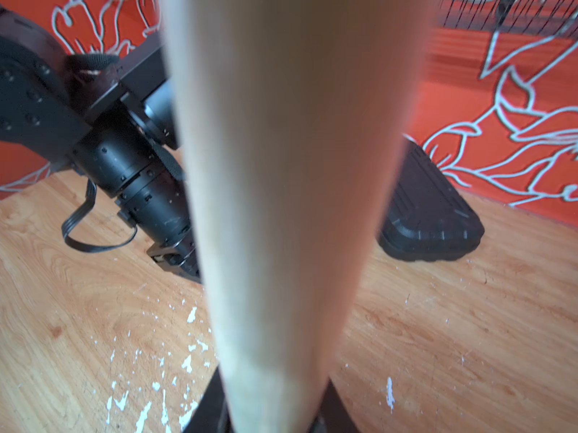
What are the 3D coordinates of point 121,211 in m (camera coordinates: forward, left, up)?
(0.197, 0.144, 0.004)

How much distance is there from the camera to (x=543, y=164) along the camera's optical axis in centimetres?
47.1

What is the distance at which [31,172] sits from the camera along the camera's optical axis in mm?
502

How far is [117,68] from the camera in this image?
189 millimetres

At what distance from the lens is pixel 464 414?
0.28m

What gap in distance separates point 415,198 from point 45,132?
0.45 meters

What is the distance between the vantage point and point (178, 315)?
32.4cm

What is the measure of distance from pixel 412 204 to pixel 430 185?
2.55 inches

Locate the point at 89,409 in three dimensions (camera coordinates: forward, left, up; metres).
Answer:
(0.252, 0.218, -0.197)

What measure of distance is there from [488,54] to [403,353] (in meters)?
0.46

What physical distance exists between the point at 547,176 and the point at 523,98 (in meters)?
0.15

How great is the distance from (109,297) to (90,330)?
44mm

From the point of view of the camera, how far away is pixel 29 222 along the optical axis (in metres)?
0.41

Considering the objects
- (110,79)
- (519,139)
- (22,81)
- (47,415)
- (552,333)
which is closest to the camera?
(22,81)

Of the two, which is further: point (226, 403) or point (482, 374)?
point (482, 374)

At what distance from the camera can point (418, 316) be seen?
13.77 inches

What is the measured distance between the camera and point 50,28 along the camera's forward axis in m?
0.44

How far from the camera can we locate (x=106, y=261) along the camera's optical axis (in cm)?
37.0

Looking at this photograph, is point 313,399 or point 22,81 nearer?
point 313,399

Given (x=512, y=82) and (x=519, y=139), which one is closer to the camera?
(x=512, y=82)

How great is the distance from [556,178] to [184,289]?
0.67 meters

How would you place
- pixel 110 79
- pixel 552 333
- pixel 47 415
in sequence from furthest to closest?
1. pixel 552 333
2. pixel 47 415
3. pixel 110 79

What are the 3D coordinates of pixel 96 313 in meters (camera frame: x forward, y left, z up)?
(0.317, 0.267, -0.125)
